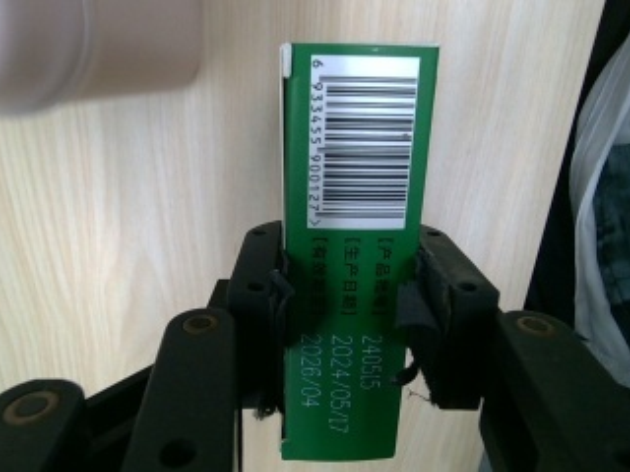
How far does the surface at 107,189 lie from the point of view of this shot?
24.9 centimetres
From this vantage point, how far off is the surface at 168,111?
23.2 centimetres
What's the distance from my viewpoint to the surface at 91,193?
25.0 centimetres
does the surface at 103,270 exceed 10 centimetres in distance from the camera
yes
